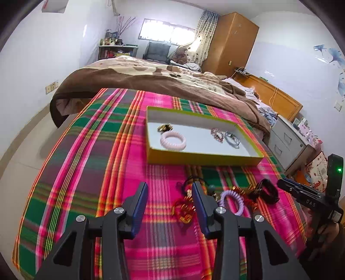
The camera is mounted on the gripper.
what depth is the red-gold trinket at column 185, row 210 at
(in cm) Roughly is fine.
16 cm

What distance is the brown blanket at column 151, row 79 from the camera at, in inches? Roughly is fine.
30 in

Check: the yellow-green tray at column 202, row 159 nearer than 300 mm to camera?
yes

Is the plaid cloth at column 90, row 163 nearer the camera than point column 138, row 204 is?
no

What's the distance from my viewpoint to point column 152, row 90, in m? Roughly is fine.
0.72 m

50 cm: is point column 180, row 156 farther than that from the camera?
no

